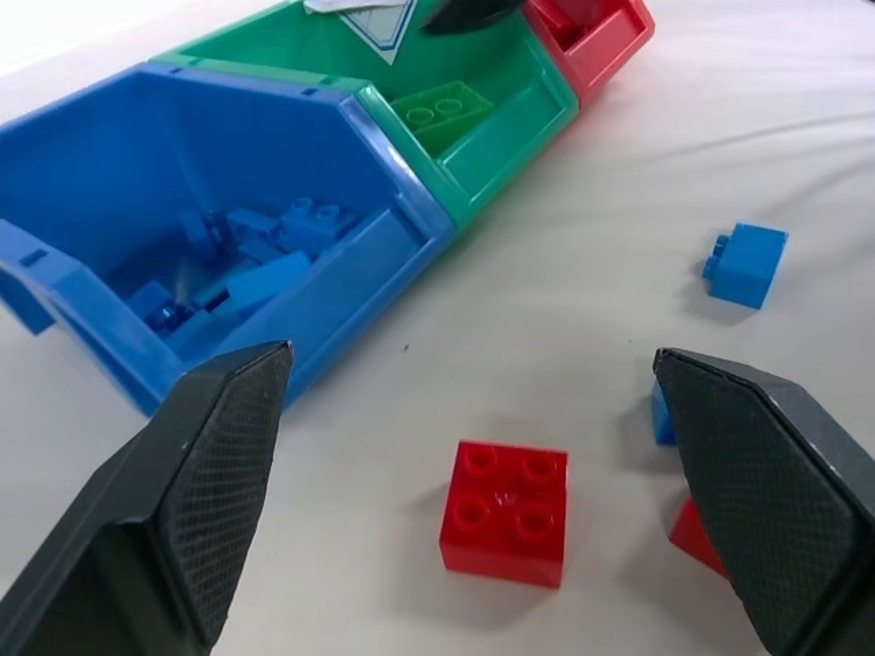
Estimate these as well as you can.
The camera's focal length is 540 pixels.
width of the red block at 503,511? In centimetres, please. -> 3.1
What's the distance from my viewpoint to the red block at 503,511? In centimetres, please. -> 14.0
